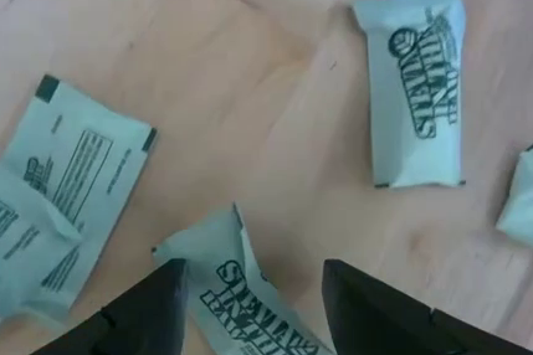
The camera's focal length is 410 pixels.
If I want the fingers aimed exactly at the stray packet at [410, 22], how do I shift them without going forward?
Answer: Right: 4.1 centimeters, up: 6.6 centimeters.
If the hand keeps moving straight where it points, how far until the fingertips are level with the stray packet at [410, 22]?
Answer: 2.8 centimeters.
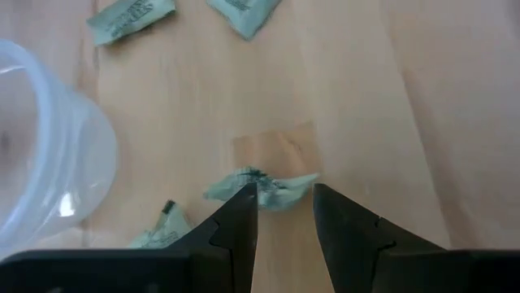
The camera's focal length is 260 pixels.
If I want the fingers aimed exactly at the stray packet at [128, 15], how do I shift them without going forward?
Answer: Left: 9.6 centimeters, up: 7.8 centimeters.
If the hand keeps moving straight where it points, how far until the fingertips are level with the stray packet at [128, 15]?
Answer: 8.9 centimeters.
